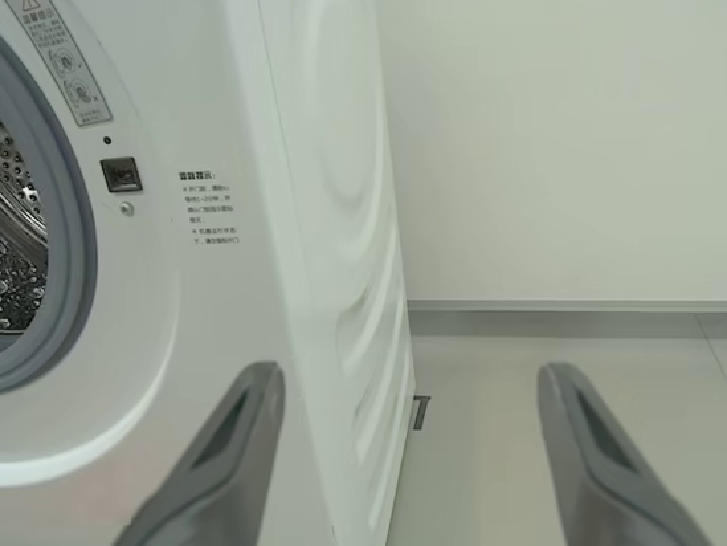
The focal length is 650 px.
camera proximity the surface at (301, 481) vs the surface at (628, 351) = the surface at (301, 481)
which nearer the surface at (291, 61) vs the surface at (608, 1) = the surface at (291, 61)
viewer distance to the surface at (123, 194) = 40 centimeters
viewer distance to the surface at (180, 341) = 42 centimeters
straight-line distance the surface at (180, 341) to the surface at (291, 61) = 19 centimeters
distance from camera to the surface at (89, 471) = 49 centimeters
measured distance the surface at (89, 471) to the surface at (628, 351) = 79 centimeters
